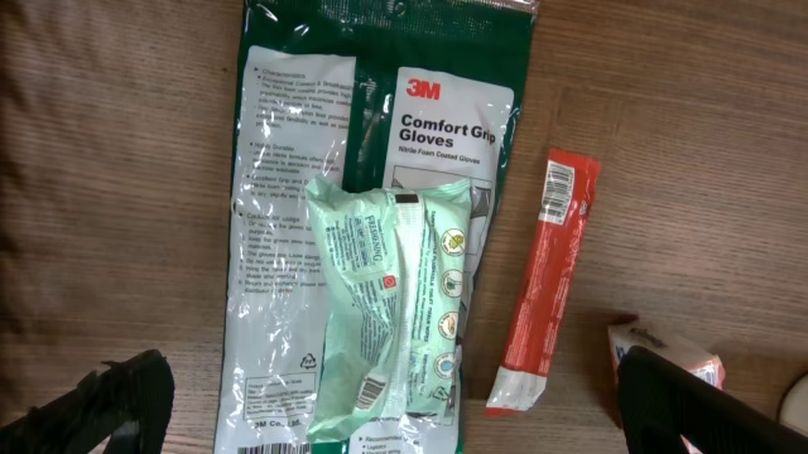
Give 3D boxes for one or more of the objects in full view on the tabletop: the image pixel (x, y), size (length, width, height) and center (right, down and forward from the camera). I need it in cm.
red stick packet: [568, 196], [14.9, 3.0, 1.7], [7.7, 3.3, 22.6] cm

